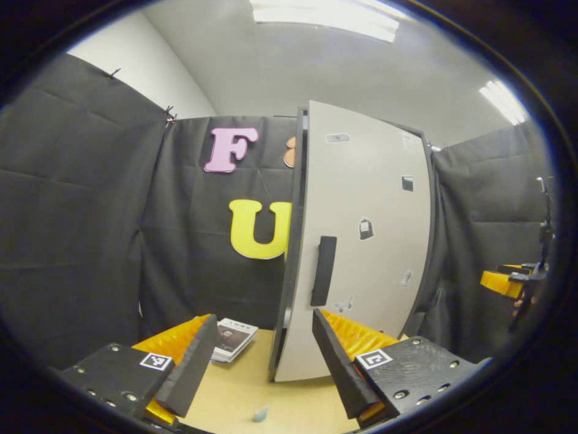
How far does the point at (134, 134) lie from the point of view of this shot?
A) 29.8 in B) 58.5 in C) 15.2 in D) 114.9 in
A
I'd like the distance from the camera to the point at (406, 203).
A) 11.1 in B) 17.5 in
B
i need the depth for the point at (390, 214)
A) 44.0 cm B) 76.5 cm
A
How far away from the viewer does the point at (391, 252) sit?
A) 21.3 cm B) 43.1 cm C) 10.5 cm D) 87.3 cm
B
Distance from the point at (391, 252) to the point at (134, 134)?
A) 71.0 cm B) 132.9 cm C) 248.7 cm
B
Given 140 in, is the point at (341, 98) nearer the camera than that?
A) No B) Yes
B
